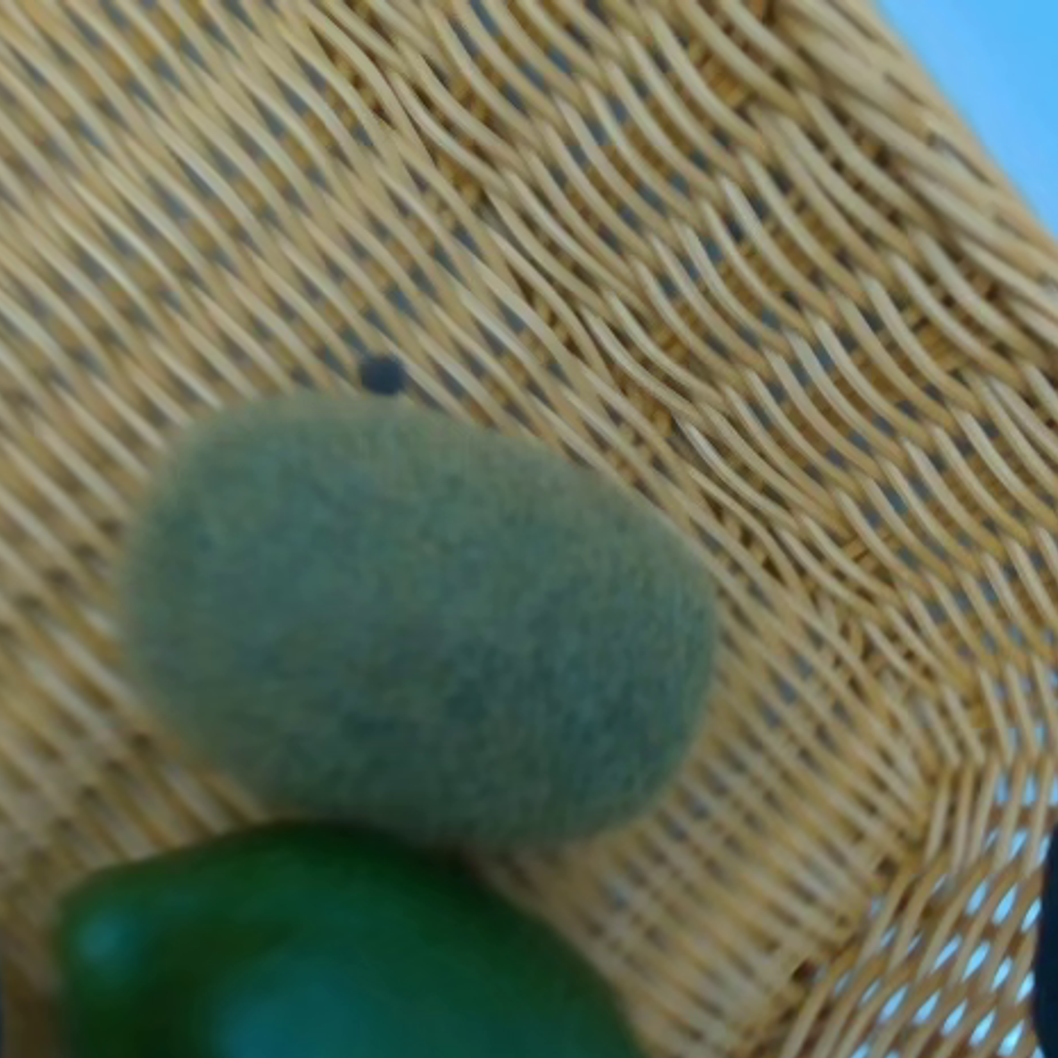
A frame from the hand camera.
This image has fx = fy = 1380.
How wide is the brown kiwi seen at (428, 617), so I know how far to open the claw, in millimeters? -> 51 millimeters
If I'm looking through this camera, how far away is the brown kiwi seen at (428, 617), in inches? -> 6.1 inches
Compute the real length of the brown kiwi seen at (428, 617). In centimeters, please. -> 7.2 centimeters
